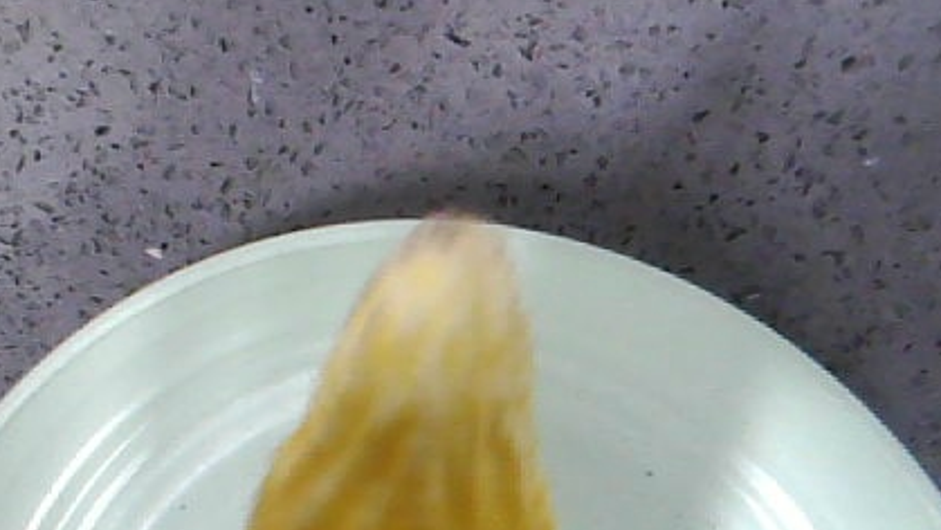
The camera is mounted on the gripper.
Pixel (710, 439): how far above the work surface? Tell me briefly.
Its height is 2.0cm.
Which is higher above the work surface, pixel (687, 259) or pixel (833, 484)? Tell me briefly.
It's pixel (833, 484).
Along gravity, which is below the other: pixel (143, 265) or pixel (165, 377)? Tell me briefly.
Pixel (143, 265) is lower.
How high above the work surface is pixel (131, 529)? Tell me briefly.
It's 1.6cm up.
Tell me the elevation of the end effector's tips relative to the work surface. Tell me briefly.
I'd estimate 8.3cm.
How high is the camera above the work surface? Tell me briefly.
It's 20.2cm up.
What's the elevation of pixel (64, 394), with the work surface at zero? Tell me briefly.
Its height is 2.6cm.
